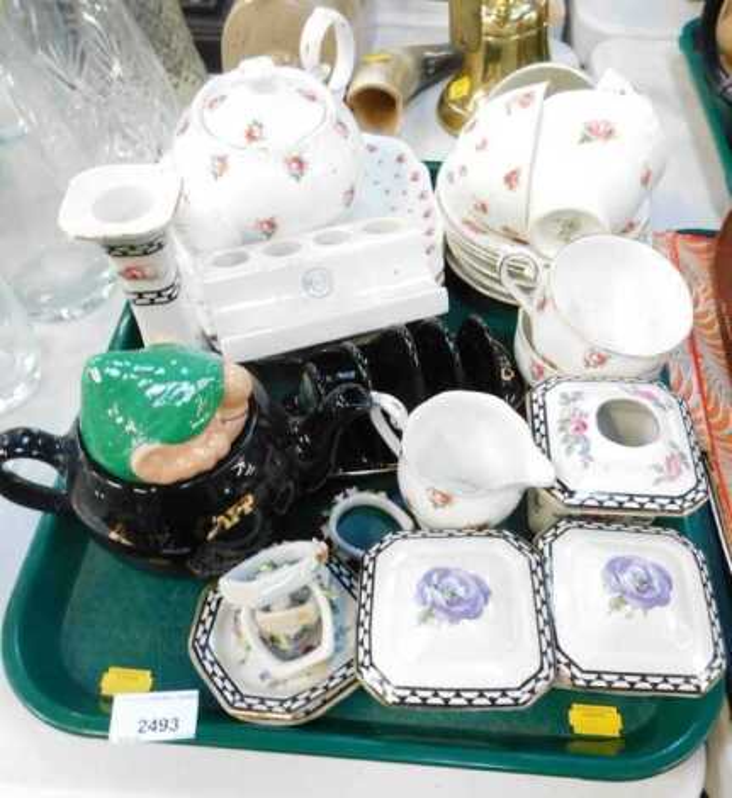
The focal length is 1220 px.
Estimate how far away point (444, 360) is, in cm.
77.2
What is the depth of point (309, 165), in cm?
76.7
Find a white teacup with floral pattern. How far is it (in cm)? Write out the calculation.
Location: (605, 308)
Edge pixels: (506, 289), (692, 316)
Size in pixels = sqrt((692 - 506)^2 + (316 - 289)^2) = 188 px
Real size ≈ 11.7 cm
Distance = focal length * real size / size in pixels = 1220 * 11.7 / 188 = 75.9 cm
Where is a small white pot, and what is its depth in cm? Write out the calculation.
Location: (461, 457)
Edge pixels: (372, 420), (549, 484)
Size in pixels = sqrt((549 - 372)^2 + (484 - 420)^2) = 188 px
Real size ≈ 10.7 cm
Distance = focal length * real size / size in pixels = 1220 * 10.7 / 188 = 69.4 cm
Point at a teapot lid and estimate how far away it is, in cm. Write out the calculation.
Location: (264, 106)
Edge pixels: (194, 111), (332, 102)
Size in pixels = sqrt((332 - 194)^2 + (111 - 102)^2) = 138 px
Real size ≈ 8.8 cm
Distance = focal length * real size / size in pixels = 1220 * 8.8 / 138 = 77.8 cm
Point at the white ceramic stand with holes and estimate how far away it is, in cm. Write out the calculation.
Location: (320, 287)
Edge pixels: (209, 309), (428, 265)
Size in pixels = sqrt((428 - 209)^2 + (309 - 265)^2) = 223 px
Real size ≈ 14.2 cm
Distance = focal length * real size / size in pixels = 1220 * 14.2 / 223 = 77.7 cm
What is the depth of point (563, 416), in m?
0.70
